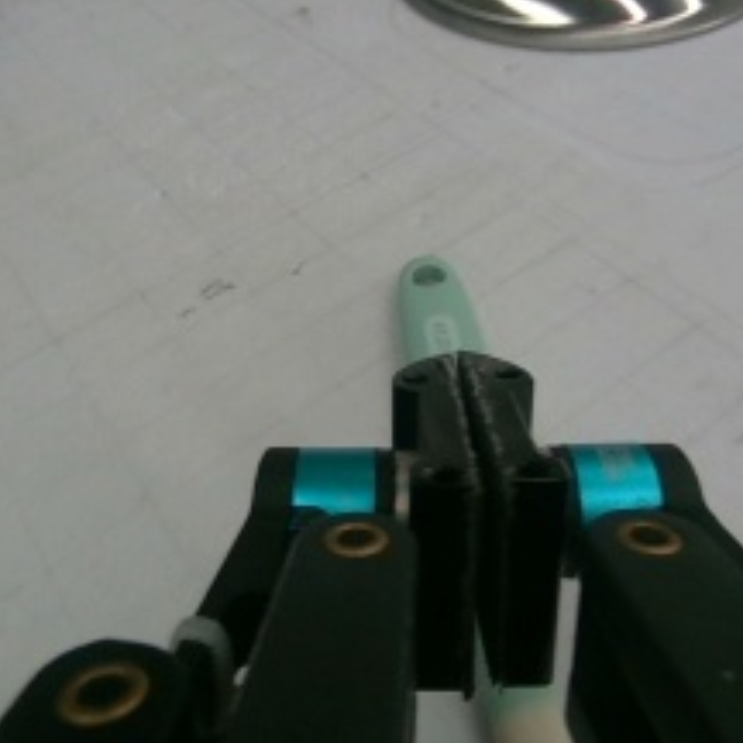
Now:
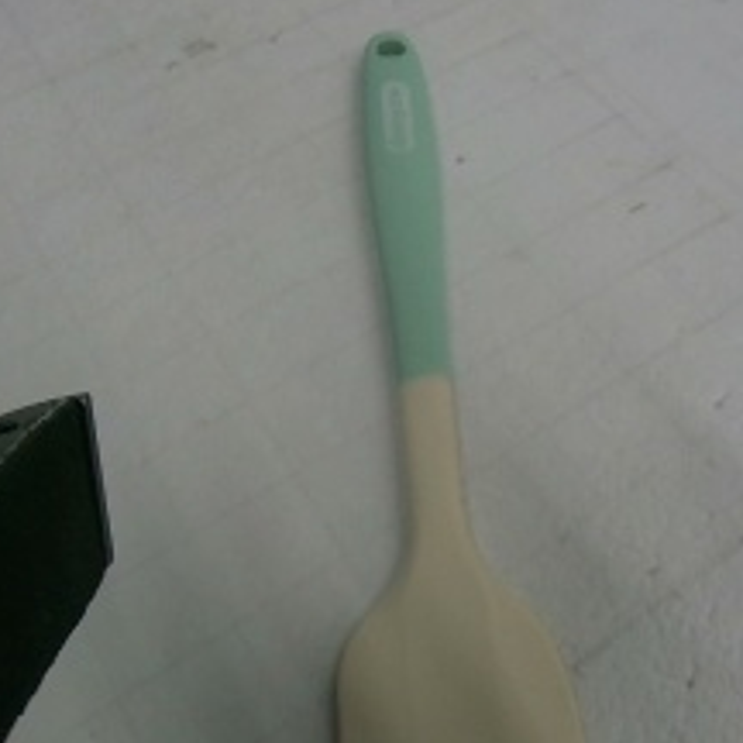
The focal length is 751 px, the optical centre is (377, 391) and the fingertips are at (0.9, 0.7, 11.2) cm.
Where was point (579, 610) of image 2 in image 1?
out of view
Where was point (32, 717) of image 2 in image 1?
out of view
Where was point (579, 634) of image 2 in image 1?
out of view
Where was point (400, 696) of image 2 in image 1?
out of view
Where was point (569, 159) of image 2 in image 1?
[651, 384]
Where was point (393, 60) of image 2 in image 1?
[433, 288]
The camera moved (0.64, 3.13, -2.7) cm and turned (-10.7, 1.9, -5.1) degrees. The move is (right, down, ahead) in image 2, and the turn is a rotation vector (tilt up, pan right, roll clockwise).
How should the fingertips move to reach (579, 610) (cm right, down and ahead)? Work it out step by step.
Match in image 1: out of view, so can't triangulate
Depth by eye ≈ 13.7 cm
Right of the camera = (x − centre x) × depth / focal length = (579 − 377) × 13.7 / 751 = 3.7 cm
Down from the camera = (y − centre y) × depth / focal length = (610 − 391) × 13.7 / 751 = 4.0 cm
From the fingertips = (right, down, depth) − fingertips = (3.7, 4.0, 13.7) − (0.9, 0.7, 11.2) = (2.8, 3.3, 2.5) cm
Between the fingers? no
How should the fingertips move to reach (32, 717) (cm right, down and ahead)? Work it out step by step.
Match in image 1: out of view, so can't triangulate
Depth by eye ≈ 13.1 cm
Right of the camera = (x − centre x) × depth / focal length = (32 − 377) × 13.1 / 751 = -6.0 cm
Down from the camera = (y − centre y) × depth / focal length = (717 − 391) × 13.1 / 751 = 5.7 cm
From the fingertips = (right, down, depth) − fingertips = (-6.0, 5.7, 13.1) − (0.9, 0.7, 11.2) = (-6.9, 5.0, 1.9) cm
Between the fingers? no
